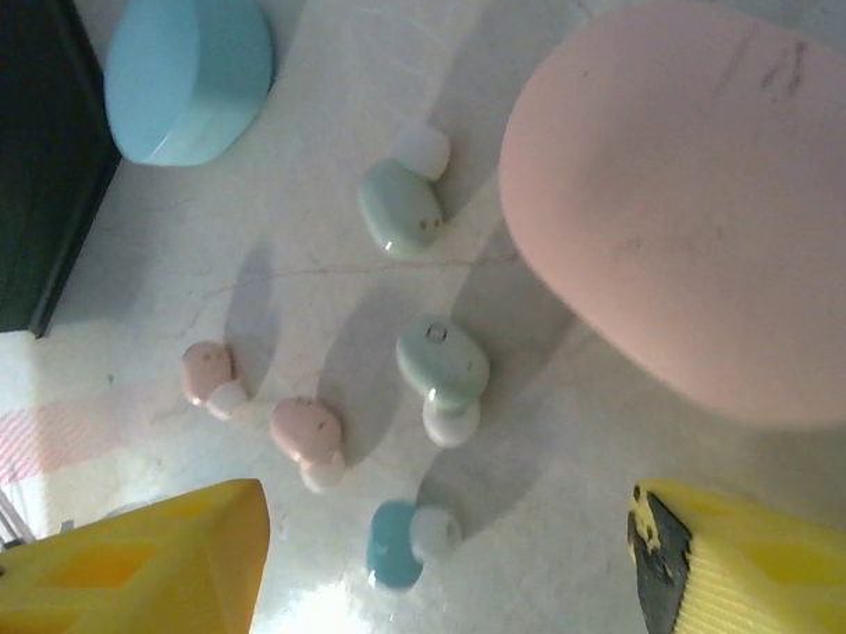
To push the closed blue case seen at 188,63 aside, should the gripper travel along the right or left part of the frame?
left
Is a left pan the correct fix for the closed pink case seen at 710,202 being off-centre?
no
